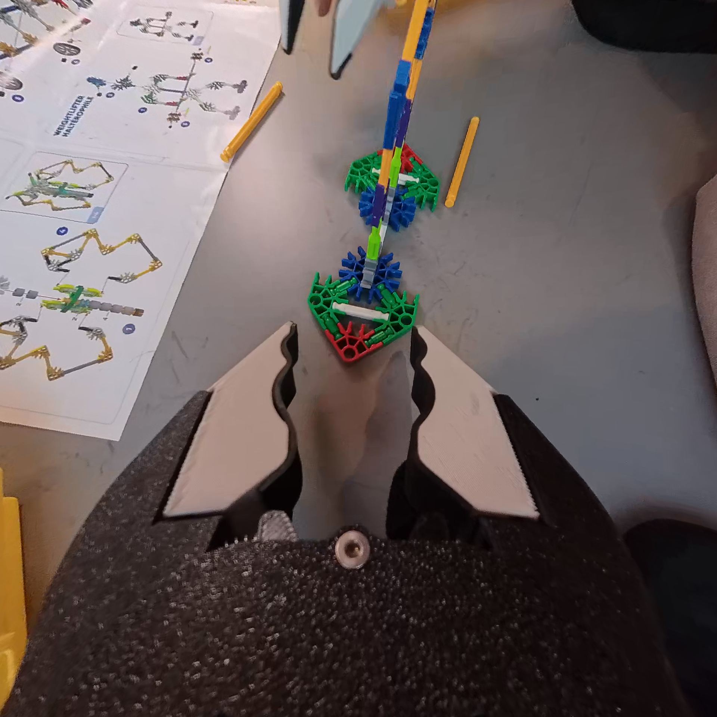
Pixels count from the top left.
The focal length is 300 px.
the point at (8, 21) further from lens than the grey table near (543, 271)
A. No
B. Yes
B.
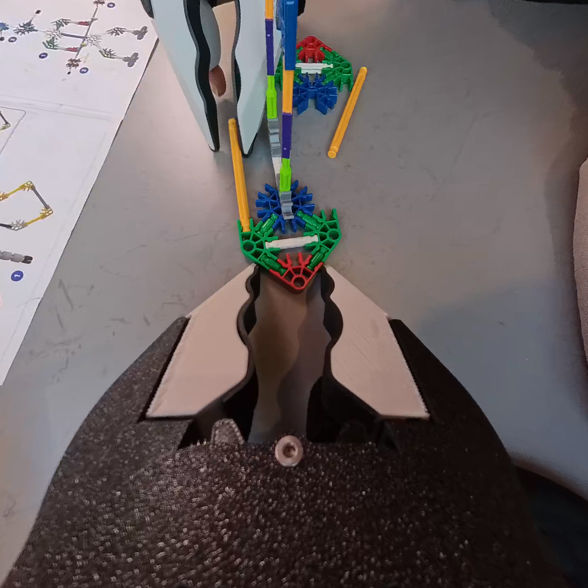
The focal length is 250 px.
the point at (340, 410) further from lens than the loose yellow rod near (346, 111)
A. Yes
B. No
B.
